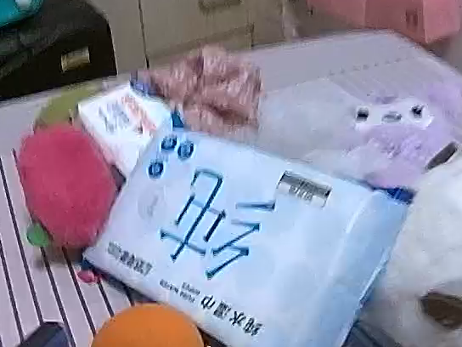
Question: In Hebrew reading order, which of the red pompom at (67, 178) or the glossy blue wipes pack at (270, 250) would be read last?
Answer: the red pompom

Question: To centre the red pompom at (67, 178) in the next shot, should the wrist yaw left or right?
Answer: left

Question: Which of the red pompom at (67, 178) or the glossy blue wipes pack at (270, 250) would a wiper moving upward from the image's bottom border reach sooner?
Answer: the glossy blue wipes pack

